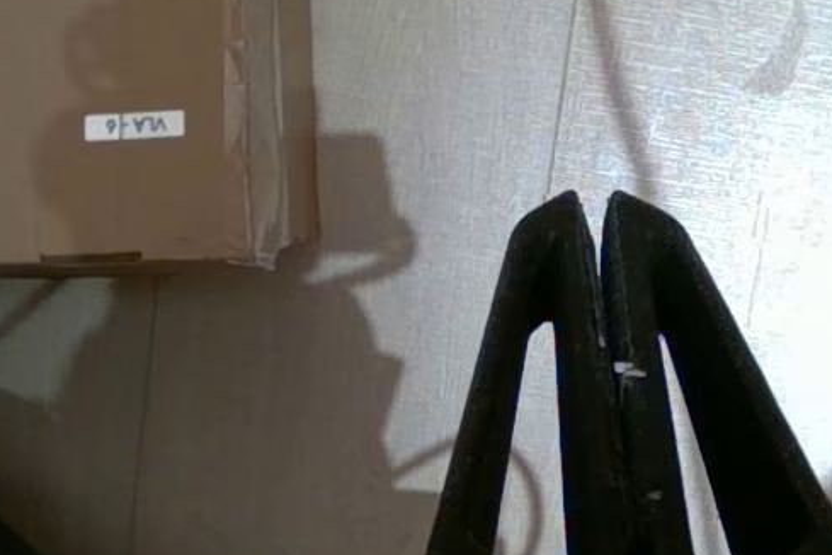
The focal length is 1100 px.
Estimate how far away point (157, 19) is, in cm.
42.6
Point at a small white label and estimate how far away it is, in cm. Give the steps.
Location: (111, 128)
Edge pixels: (83, 129), (184, 123)
Span in the image = √((184 − 83)² + (129 − 123)²) = 101 px
True span ≈ 4.0 cm
Depth = focal length × true span ÷ span in the image = 1100 × 4.0 ÷ 101 = 43.6 cm
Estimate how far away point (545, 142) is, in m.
0.58
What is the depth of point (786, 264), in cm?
58.3
